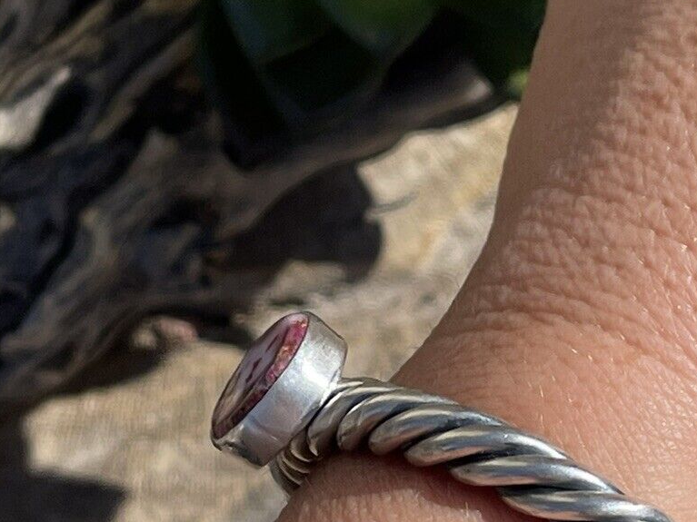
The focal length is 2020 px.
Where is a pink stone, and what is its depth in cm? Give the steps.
Pixel: (258, 372)
Edge pixels: (213, 435), (302, 316)
Size in pixels = √((302 − 213)² + (435 − 316)²) = 149 px
Actual size ≈ 1.4 cm
Distance from the camera = focal length × actual size ÷ size in pixels = 2020 × 1.4 ÷ 149 = 19.0 cm
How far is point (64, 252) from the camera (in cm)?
27.7
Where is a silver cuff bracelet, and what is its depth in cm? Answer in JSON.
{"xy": [544, 487], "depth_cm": 17.7}
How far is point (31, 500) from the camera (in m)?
0.29
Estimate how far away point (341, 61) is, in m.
0.26
